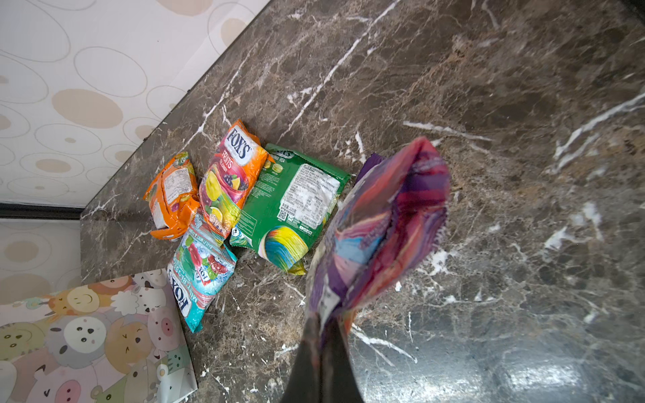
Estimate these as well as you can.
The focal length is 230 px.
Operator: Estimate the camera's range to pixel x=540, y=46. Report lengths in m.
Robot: 0.202
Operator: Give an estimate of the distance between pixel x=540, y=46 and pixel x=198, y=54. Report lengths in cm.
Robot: 53.5
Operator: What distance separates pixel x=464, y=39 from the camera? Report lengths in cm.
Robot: 23.2
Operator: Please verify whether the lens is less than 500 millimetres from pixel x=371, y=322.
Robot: Yes.
